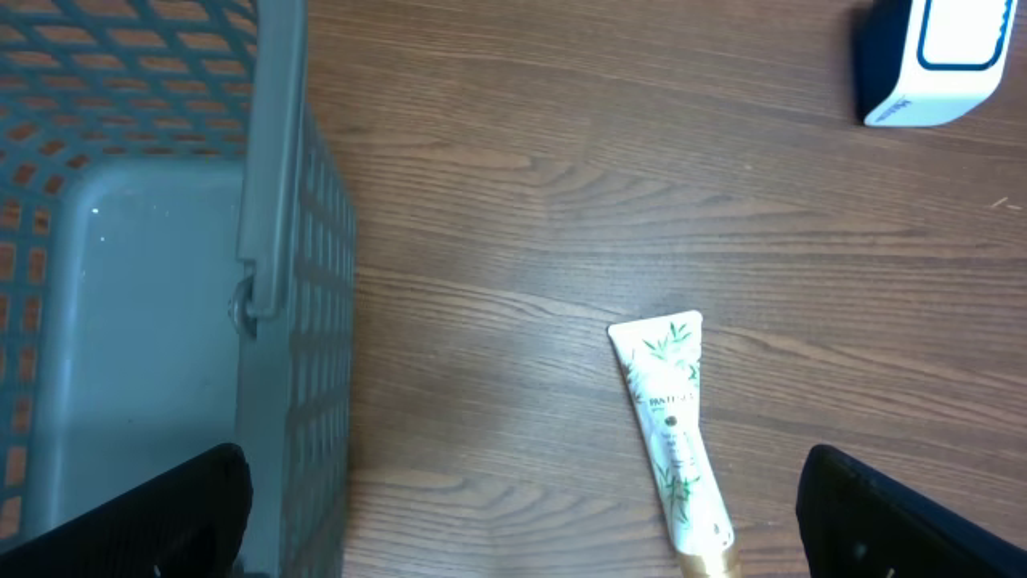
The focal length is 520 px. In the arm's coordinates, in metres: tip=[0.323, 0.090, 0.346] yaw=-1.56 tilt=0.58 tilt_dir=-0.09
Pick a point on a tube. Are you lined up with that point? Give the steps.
Tube: at (658, 344)
Where the gripper would land: (485, 378)
Offset right in the image ~ 0.143 m
Offset up in the image ~ 0.029 m
Image right, in the arm's axes = (cos(yaw), sin(yaw)) = (cos(-1.56), sin(-1.56)) = (0.011, -1.000)
Image up, in the arm's axes = (-sin(yaw), cos(yaw)) = (1.000, 0.011)
Move = offset right * image right + offset up * image up = 0.143 * (0.011, -1.000) + 0.029 * (1.000, 0.011) = (0.031, -0.143) m
Target = tip + move = (0.323, 0.090) + (0.031, -0.143) = (0.354, -0.053) m
Distance to move = sqrt(0.031**2 + (-0.143)**2) = 0.146 m
Lined up (within 0.02 m)? 0.146 >= 0.02, so no
